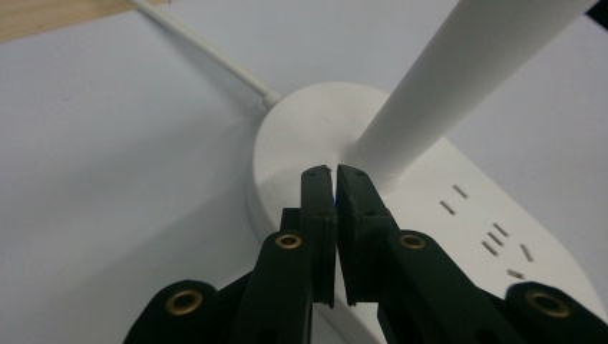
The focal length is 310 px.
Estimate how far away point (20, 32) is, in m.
0.186
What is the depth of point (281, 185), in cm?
12.4
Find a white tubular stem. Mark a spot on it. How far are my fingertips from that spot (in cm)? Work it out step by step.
Where the fingertips would meet: pixel (332, 189), depth ≈ 11.2 cm
White tubular stem: pixel (492, 33), depth ≈ 6.8 cm
Forward = object depth - fingertip depth = 6.8 - 11.2 = -4.4 cm
Right of the fingertips ≈ 3.1 cm
Down from the fingertips ≈ -3.7 cm
Straight-line distance = √(forward² + right² + down²) = √((-4.4)² + 3.1² + (-3.7)²) = 6.5 cm
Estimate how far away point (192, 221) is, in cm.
13.9
